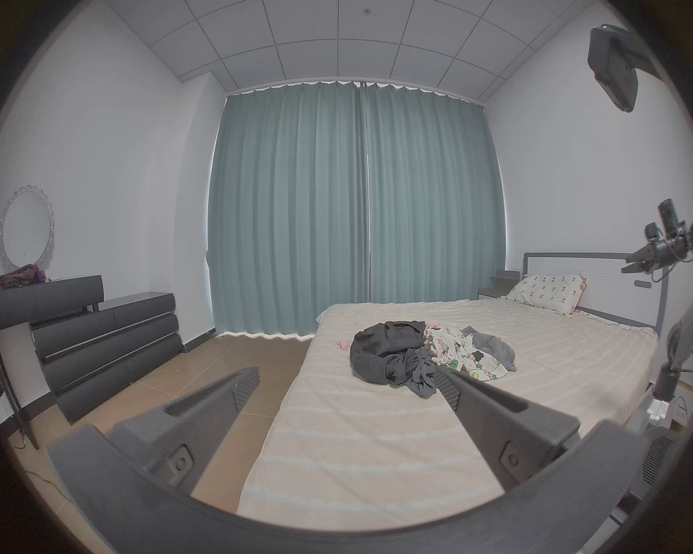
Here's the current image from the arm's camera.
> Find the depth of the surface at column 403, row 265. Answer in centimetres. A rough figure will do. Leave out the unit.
177
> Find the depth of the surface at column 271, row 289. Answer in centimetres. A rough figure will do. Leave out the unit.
179
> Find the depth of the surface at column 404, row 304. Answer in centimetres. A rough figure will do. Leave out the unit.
147
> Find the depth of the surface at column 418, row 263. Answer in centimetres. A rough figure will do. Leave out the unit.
178
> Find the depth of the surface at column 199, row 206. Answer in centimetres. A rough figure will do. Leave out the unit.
149
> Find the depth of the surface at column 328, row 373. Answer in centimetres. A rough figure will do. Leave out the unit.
57
